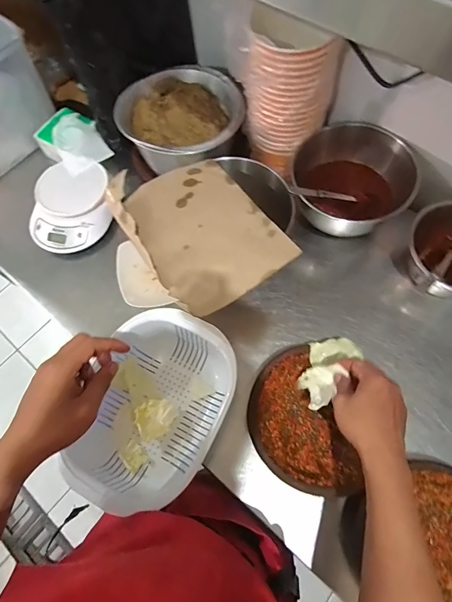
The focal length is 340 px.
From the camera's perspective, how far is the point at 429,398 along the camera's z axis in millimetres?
533

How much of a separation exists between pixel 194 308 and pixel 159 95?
1.554 ft

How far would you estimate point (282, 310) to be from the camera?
0.61 meters

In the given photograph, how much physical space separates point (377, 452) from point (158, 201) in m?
0.47

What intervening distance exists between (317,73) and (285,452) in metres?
0.54

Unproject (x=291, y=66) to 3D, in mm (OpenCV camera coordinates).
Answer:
(90, -323, 468)

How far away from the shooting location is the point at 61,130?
68.0 cm

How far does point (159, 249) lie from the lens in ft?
1.69

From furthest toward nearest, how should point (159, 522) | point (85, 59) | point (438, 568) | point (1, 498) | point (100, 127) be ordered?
1. point (100, 127)
2. point (85, 59)
3. point (438, 568)
4. point (159, 522)
5. point (1, 498)

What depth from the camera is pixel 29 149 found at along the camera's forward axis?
0.75 metres

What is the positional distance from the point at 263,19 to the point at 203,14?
28.9cm

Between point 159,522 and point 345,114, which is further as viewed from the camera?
point 345,114

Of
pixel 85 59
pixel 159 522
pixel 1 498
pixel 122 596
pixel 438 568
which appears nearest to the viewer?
pixel 122 596

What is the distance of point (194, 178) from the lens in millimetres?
566

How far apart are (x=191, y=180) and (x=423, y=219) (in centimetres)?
39.5

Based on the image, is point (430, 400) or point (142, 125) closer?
point (430, 400)

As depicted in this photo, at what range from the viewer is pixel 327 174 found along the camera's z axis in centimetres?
65.2

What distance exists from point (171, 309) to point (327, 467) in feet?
1.03

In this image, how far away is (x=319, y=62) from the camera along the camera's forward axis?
474 millimetres

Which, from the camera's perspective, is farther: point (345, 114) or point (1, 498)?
point (345, 114)

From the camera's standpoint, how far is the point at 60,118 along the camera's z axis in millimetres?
686

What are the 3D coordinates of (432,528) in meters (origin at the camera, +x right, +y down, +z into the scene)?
(0.278, 0.306, 0.458)

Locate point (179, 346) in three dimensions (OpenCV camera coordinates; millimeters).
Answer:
(-75, 75, 554)
